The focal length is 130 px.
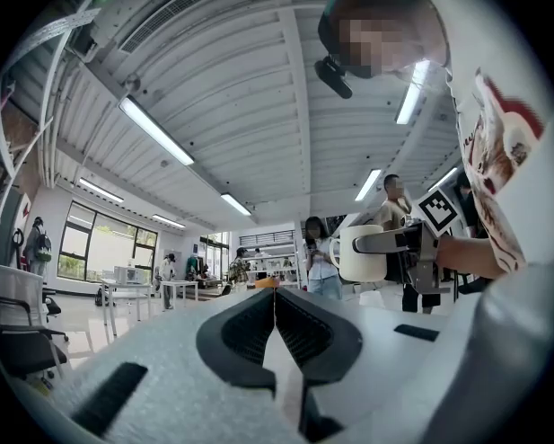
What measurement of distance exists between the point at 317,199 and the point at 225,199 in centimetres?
262.9

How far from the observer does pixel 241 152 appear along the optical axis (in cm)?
213.4

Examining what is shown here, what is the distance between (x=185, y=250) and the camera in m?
5.42

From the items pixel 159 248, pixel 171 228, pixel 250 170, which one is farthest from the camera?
pixel 171 228

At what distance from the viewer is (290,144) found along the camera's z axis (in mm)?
2085

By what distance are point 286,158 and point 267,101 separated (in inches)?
44.20

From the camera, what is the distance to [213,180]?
2638 millimetres

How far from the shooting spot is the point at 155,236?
4.51 m

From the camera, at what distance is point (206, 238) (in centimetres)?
572.4

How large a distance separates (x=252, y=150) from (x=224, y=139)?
510mm

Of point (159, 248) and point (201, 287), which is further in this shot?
point (201, 287)

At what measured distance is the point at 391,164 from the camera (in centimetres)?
249.3

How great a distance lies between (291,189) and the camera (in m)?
3.40

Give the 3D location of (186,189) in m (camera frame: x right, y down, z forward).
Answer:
(-2.178, -0.795, 2.848)

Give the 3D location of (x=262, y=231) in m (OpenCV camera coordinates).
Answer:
(-0.615, 0.406, 5.763)

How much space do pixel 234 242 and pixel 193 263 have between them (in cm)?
220.2

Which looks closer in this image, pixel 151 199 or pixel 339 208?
pixel 151 199
